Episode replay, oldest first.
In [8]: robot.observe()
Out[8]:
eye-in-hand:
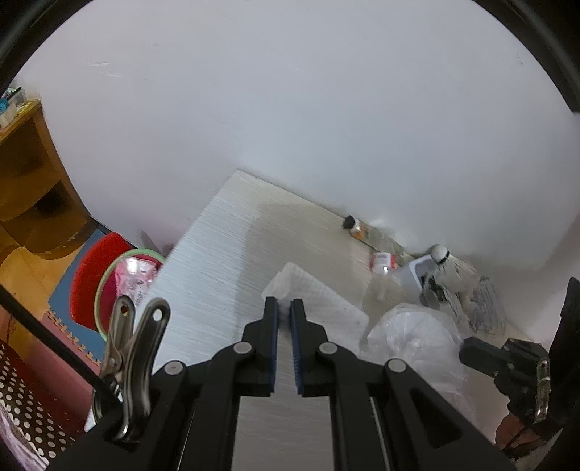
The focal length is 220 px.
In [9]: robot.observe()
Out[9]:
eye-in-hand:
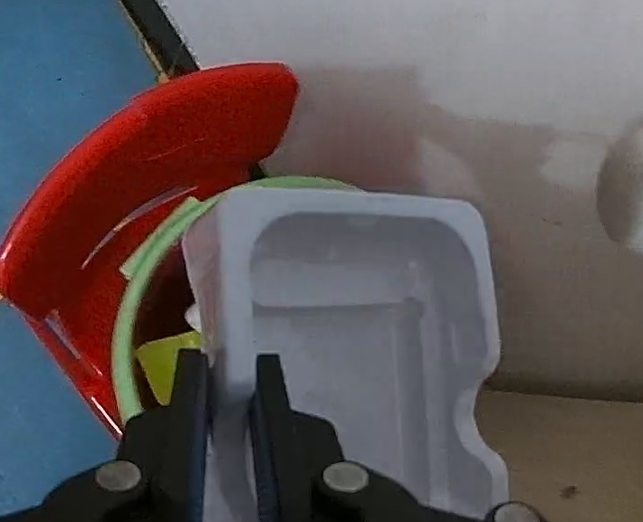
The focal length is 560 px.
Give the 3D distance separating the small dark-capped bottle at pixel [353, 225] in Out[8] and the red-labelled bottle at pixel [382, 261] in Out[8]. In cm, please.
6.3 centimeters
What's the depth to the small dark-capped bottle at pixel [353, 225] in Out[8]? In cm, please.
29.1 centimeters
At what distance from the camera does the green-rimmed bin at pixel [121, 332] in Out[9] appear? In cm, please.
35.5 centimeters
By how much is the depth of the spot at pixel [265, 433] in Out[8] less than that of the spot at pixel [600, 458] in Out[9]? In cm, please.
23.2 centimeters
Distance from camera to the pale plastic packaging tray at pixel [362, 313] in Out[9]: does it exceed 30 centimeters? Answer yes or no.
no
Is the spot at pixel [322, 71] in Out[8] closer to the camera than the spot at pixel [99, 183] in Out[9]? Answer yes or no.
yes
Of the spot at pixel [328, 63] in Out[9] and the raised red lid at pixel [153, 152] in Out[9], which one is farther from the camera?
the spot at pixel [328, 63] in Out[9]
